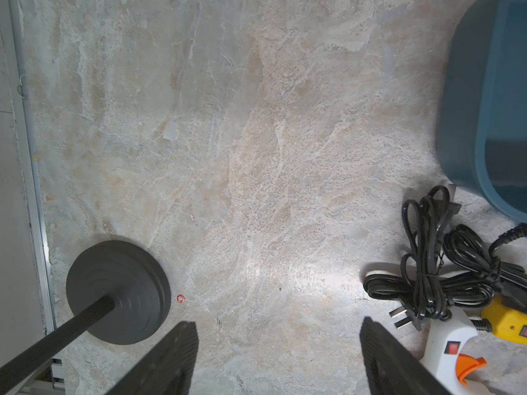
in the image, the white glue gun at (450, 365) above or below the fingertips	below
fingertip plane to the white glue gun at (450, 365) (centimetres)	6
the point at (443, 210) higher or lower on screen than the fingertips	higher
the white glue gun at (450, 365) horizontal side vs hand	right
